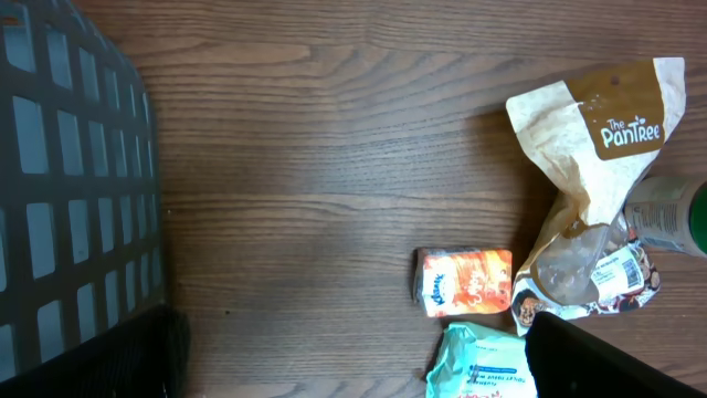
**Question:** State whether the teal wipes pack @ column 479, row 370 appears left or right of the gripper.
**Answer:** right

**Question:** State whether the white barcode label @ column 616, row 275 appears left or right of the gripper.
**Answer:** right

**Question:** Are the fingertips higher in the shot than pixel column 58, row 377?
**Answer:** yes

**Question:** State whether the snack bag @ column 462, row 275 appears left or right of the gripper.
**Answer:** right

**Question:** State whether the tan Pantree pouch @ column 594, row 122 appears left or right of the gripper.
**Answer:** right

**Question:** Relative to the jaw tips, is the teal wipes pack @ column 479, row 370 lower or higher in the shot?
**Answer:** lower

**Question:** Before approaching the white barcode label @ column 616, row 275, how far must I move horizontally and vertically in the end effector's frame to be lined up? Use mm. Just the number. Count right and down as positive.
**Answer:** (225, 120)

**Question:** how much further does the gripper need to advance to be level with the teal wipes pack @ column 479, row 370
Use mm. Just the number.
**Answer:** 132

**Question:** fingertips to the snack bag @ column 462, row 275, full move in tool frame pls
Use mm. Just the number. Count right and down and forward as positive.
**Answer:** (87, 110, 163)

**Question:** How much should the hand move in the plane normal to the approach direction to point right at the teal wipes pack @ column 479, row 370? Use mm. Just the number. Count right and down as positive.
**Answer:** (104, 184)

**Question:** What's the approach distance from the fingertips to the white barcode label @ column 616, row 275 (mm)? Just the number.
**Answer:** 174

